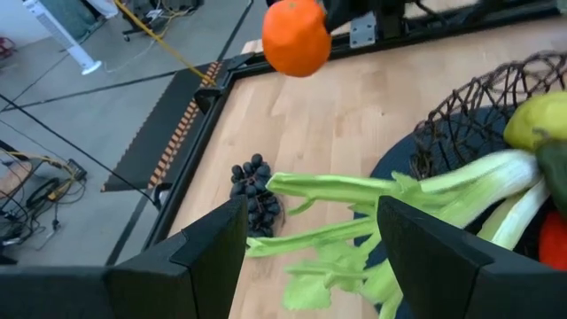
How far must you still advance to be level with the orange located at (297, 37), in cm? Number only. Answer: 19.4
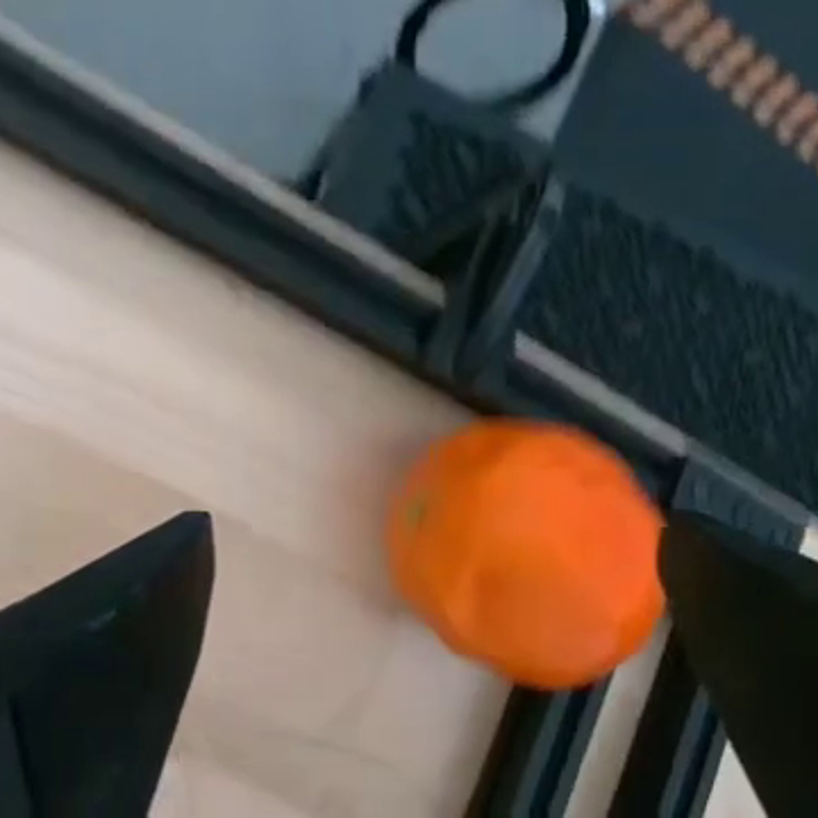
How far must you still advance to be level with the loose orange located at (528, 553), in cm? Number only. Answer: 6.4
